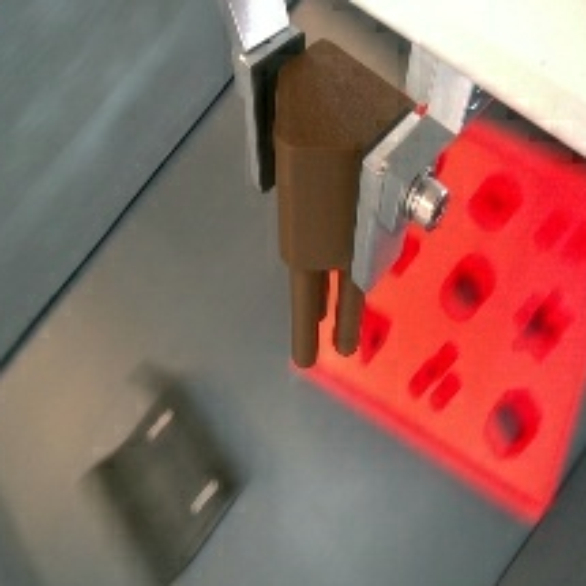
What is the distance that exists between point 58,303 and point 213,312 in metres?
0.201

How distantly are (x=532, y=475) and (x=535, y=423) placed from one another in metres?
0.032

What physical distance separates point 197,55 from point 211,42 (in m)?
0.021

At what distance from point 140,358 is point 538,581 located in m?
0.421

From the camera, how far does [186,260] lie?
0.499 metres

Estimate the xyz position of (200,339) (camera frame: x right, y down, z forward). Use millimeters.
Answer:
(-103, 39, 475)

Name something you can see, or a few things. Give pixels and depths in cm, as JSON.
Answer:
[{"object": "red board", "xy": [502, 268], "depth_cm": 37.8}, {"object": "dark notched fixture", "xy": [167, 483], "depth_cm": 44.2}]

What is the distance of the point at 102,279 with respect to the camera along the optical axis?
0.516m

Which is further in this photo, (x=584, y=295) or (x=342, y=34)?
(x=342, y=34)

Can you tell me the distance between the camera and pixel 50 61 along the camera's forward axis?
468mm

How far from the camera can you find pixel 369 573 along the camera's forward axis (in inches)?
15.50

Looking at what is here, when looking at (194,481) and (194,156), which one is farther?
(194,156)

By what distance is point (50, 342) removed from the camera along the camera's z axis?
1.680 feet

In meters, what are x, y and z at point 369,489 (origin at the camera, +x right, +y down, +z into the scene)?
(0.074, 0.143, 0.409)

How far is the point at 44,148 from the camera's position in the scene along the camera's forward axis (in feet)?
1.580

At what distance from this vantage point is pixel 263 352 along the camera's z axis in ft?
1.503

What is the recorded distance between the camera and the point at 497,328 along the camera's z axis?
369mm

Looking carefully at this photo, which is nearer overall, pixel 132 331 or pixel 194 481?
pixel 194 481
